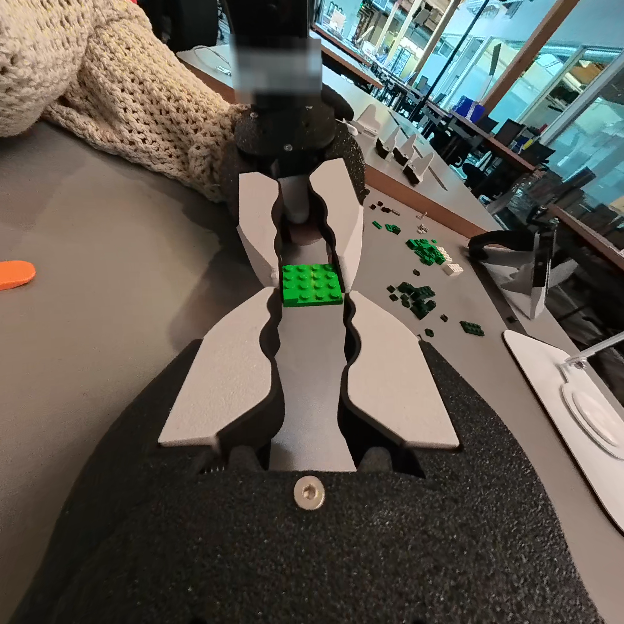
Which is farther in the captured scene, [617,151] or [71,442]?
[617,151]

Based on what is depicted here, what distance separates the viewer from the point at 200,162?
239 millimetres

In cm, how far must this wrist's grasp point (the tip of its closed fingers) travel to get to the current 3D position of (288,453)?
9.1

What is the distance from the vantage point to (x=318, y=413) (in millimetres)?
170

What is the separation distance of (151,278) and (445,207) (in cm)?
56.1

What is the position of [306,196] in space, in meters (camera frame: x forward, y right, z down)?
(0.205, -0.004, -0.090)

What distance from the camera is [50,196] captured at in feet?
0.601

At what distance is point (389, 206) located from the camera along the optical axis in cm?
48.2

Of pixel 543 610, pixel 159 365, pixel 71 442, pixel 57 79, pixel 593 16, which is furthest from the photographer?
pixel 593 16

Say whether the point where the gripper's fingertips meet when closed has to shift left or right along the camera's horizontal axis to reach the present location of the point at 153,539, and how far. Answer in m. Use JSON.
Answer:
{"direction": "left", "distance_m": 0.026}

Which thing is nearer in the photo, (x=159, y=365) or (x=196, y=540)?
(x=196, y=540)

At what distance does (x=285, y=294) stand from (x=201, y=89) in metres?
0.233

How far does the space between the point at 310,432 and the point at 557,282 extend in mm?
2500

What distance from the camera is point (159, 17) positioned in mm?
738

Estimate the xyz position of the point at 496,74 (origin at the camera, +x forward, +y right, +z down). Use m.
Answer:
(4.276, 3.018, -3.878)

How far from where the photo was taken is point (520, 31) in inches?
169.33

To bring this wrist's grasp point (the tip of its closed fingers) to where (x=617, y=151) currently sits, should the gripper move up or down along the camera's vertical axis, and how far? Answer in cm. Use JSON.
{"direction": "up", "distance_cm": 217.6}

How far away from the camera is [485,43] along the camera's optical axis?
4822 millimetres

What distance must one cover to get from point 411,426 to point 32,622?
73 millimetres

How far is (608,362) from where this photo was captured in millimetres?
2236

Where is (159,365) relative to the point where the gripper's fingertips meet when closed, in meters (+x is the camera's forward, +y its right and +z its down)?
(0.004, -0.086, 0.039)

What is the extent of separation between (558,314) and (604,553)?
338.6 cm

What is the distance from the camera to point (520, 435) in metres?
0.245

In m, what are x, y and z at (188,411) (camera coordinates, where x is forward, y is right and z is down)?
(0.068, -0.032, 0.026)

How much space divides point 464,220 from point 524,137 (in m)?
5.940

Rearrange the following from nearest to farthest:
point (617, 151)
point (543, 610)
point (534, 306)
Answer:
1. point (543, 610)
2. point (534, 306)
3. point (617, 151)
